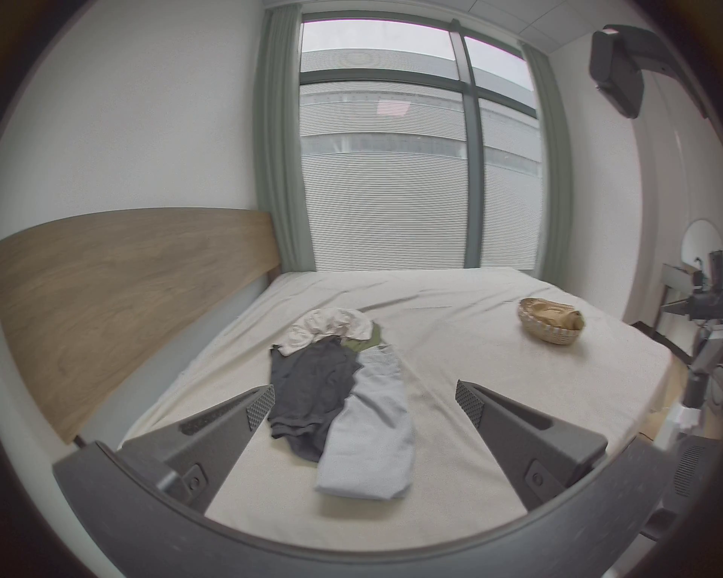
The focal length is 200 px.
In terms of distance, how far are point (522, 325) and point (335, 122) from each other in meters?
1.760

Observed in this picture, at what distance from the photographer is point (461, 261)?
1620mm

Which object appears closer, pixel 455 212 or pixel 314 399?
pixel 314 399

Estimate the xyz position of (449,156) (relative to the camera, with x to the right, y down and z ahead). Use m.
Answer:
(0.731, -1.101, 1.339)

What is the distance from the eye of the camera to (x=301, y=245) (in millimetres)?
1387

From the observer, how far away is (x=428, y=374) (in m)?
0.474

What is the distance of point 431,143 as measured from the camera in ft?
4.267

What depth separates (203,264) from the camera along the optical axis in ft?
2.044

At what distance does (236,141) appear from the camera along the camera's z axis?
2.920 feet

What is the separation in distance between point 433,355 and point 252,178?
151.0 cm

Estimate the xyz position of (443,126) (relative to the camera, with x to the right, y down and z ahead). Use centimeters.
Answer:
(68.4, -135.1, 124.7)

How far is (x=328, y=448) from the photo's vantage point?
262 millimetres

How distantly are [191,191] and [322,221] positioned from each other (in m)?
0.958

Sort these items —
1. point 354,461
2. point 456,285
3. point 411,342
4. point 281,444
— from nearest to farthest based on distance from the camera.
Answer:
1. point 354,461
2. point 281,444
3. point 411,342
4. point 456,285

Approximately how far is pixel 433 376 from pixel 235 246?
99.8cm

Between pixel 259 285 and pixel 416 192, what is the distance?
134.5 cm

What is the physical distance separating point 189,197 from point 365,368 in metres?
0.939

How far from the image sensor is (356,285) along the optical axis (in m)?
1.117

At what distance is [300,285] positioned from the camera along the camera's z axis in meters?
1.151

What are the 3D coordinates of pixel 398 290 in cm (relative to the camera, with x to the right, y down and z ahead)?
(19.9, 0.4, 104.0)

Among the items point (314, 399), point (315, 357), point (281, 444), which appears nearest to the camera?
point (281, 444)

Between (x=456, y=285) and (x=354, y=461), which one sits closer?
(x=354, y=461)
